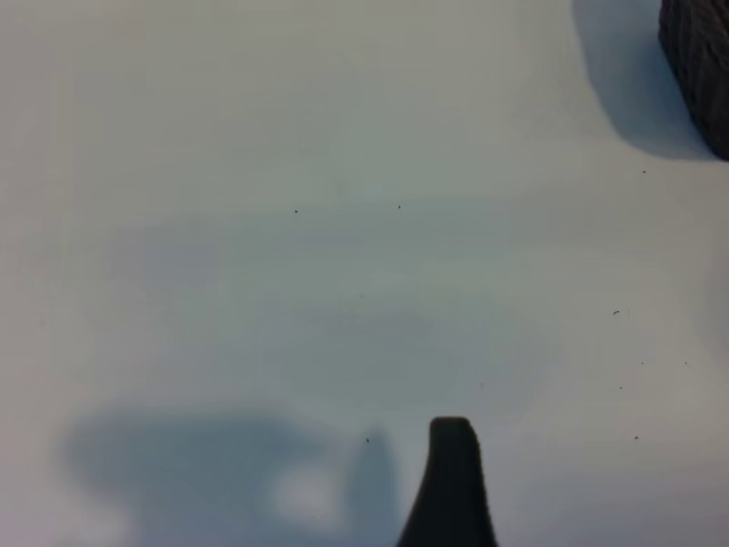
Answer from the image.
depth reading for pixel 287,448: 19.2 centimeters.
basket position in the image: 697,57
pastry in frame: 0.
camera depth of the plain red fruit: No plain red fruit in view.
